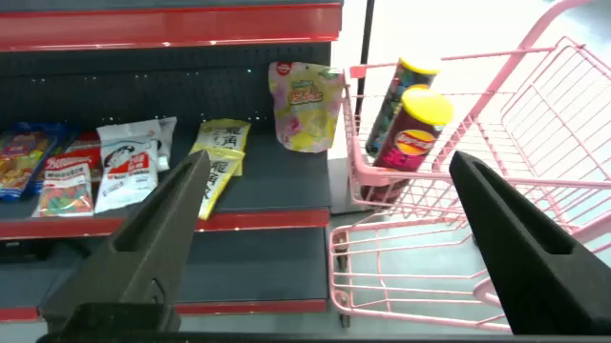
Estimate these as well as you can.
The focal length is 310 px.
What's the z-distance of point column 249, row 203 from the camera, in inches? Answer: 26.8 in
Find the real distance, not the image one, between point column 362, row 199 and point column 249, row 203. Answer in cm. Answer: 26.4 cm
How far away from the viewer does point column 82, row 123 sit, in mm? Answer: 846 mm
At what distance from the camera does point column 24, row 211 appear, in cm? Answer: 68.0 cm
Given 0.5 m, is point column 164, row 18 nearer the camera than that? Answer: yes
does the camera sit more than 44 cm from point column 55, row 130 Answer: yes
